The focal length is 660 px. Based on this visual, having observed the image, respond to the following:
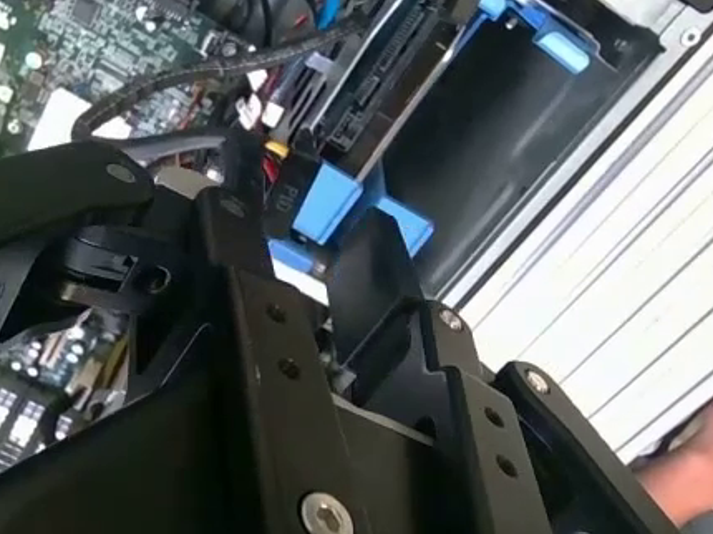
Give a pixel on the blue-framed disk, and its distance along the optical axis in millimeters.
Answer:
[390, 80], 208 millimeters

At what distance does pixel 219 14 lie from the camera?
318 mm

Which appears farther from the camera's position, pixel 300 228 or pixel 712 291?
pixel 712 291

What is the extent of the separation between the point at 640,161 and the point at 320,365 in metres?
0.347

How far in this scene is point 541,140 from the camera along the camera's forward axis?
0.751 feet

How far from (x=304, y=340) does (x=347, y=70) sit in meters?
0.142

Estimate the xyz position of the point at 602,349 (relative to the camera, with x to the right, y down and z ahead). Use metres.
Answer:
(0.160, 0.053, 0.454)

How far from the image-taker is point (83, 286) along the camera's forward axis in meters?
0.106

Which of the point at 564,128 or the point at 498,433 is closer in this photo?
the point at 498,433

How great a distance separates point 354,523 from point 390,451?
23 mm

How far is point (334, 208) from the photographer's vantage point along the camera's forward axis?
0.725ft

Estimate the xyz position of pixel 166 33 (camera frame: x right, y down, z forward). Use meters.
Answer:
(-0.095, -0.117, 0.316)

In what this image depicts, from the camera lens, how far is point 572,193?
39.5cm

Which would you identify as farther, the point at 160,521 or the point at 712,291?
the point at 712,291

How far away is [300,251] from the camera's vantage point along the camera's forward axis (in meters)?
0.227

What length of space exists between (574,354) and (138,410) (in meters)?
0.417

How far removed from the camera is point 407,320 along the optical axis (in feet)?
0.417

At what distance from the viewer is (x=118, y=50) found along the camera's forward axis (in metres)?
0.319
